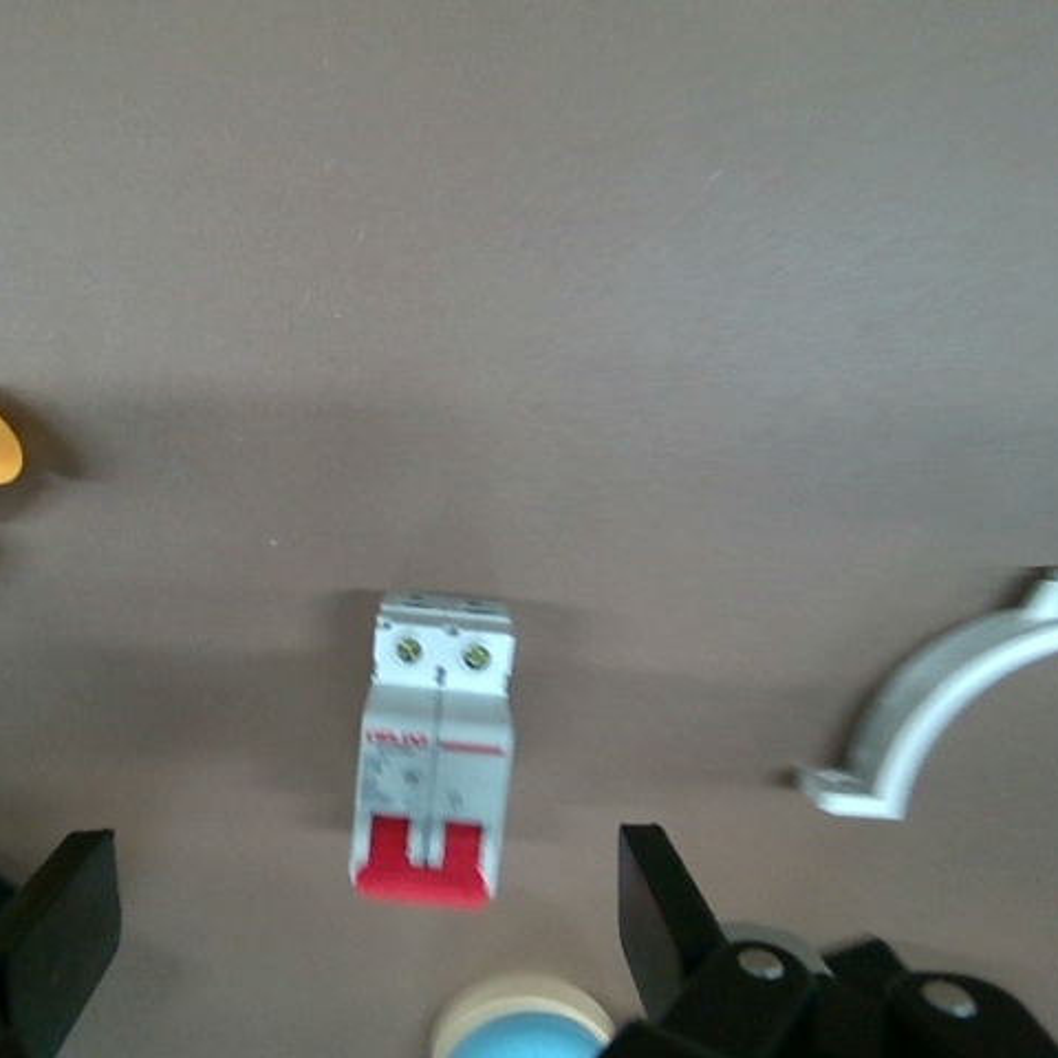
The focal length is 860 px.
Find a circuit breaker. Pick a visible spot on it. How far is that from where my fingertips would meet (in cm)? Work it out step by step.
Where the fingertips would meet: pixel (367, 843), depth ≈ 16.4 cm
Circuit breaker: pixel (433, 750), depth ≈ 20.3 cm
Ahead = object depth − fingertip depth = 20.3 − 16.4 = 3.9 cm
Right of the fingertips ≈ 1.3 cm
Down from the fingertips ≈ -0.8 cm
Distance = √(ahead² + right² + down²) = √(3.9² + 1.3² + (-0.8)²) = 4.2 cm
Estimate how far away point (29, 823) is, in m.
0.280
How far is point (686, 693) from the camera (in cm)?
26.4
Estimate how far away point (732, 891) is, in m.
0.275
